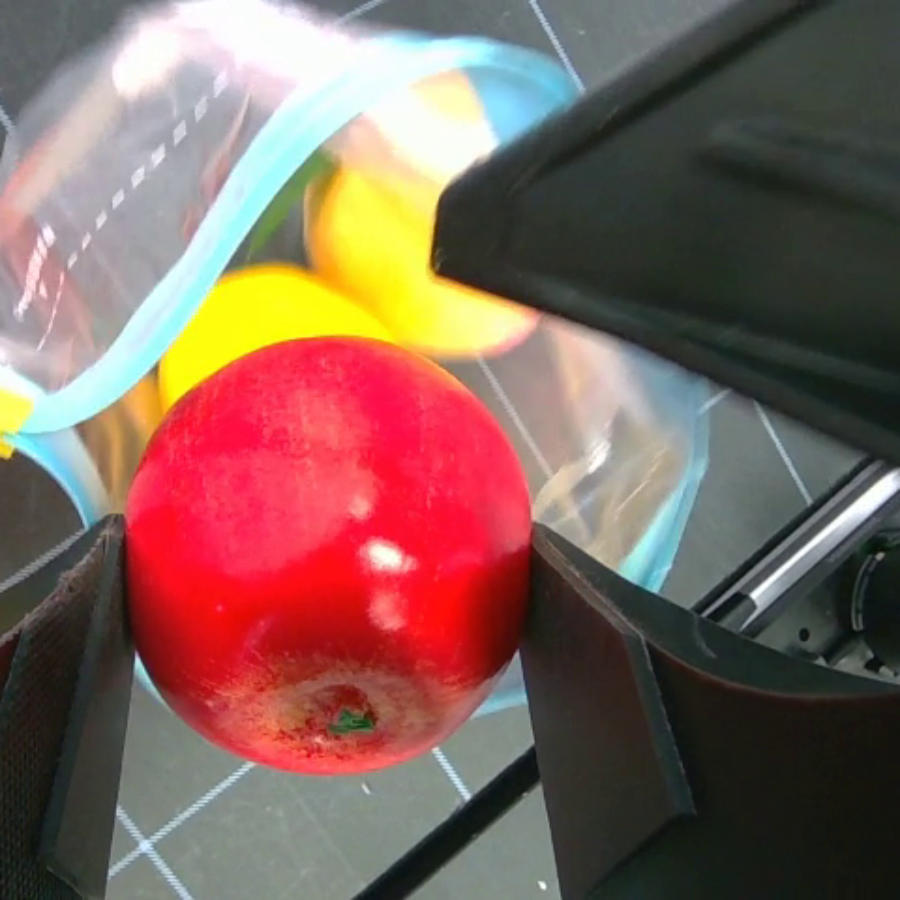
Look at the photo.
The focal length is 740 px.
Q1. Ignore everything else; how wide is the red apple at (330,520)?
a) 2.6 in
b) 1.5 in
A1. a)

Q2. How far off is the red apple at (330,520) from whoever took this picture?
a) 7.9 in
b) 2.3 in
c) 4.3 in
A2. c)

